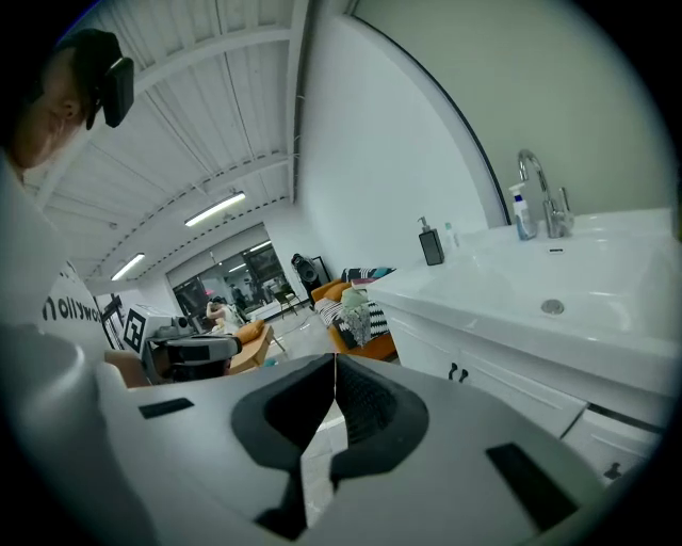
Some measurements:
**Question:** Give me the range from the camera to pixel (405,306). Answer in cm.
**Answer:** Approximately 41.5 centimetres.

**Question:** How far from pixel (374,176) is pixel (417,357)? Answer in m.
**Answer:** About 1.096 metres.

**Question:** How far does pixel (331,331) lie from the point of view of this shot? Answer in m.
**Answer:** Maybe 1.010 metres.

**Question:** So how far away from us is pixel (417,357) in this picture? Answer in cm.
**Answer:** About 52.1 centimetres from the camera.

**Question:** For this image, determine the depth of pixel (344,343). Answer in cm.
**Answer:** Close to 97.0 centimetres.

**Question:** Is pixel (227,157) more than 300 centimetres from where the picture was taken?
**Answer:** No

